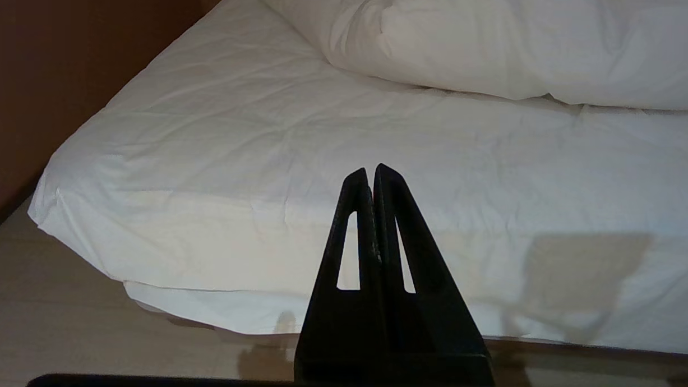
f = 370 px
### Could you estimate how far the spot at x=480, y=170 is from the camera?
50.8 cm

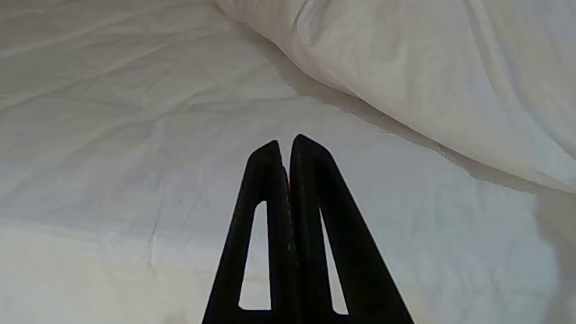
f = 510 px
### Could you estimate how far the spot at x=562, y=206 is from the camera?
46.8 cm

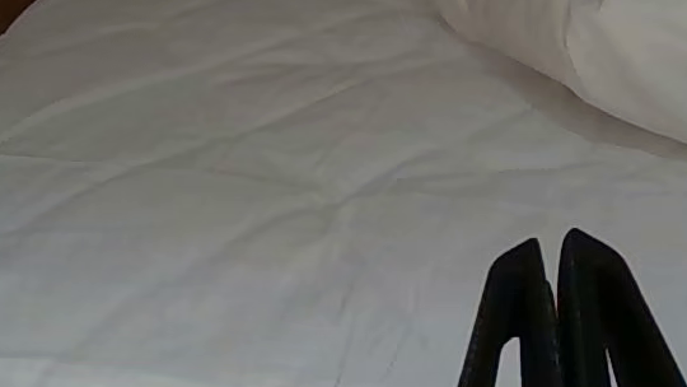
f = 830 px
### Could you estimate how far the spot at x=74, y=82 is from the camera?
68.1 cm

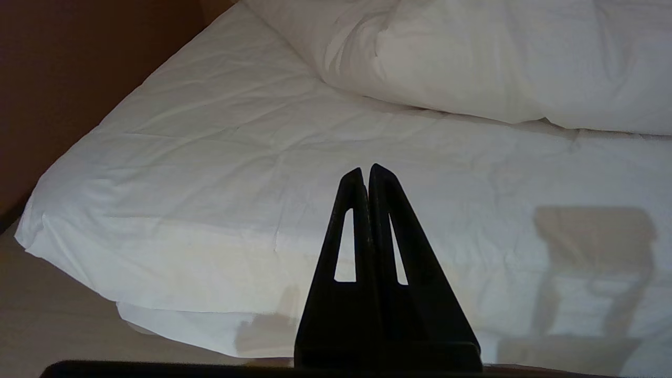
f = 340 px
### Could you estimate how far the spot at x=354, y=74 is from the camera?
57.4 cm

